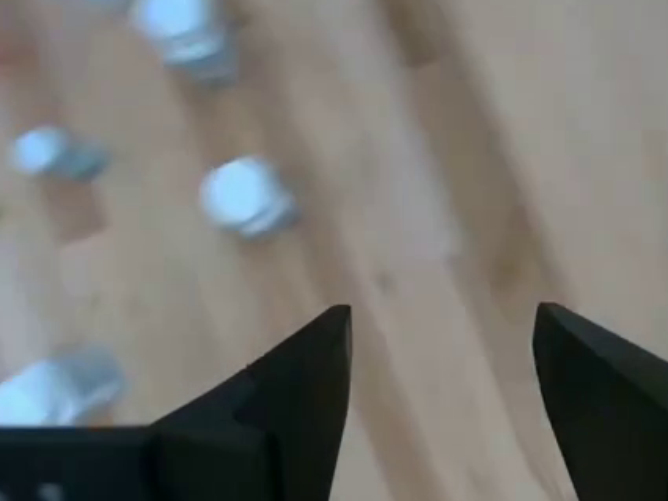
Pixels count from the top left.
Q: From the camera's perspective, does the hand sit right or left of the white-capped bottle at (249, 203)?
A: Right.
Q: Horizontally in the image, is the chunky white bottle at (69, 385) on the left or the right of the white-capped bottle at (249, 203)?
A: Left.
Q: To get to the white-capped bottle at (249, 203), does the chunky white bottle at (69, 385) need to travel up or down in the frame?
A: Up.
